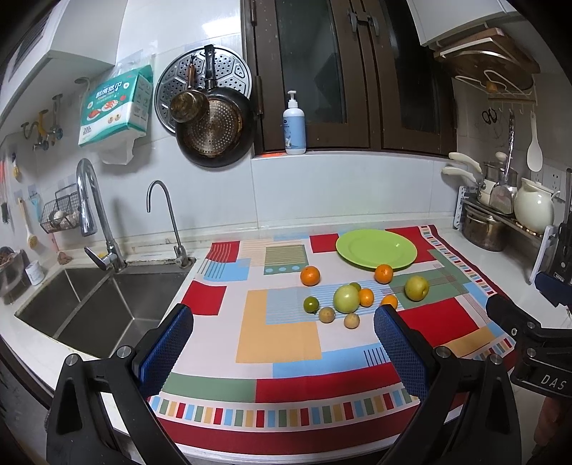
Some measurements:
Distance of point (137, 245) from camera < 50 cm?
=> no
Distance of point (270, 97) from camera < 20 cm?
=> no
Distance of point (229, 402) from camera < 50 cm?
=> yes
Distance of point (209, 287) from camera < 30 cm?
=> no
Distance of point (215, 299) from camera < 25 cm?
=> no
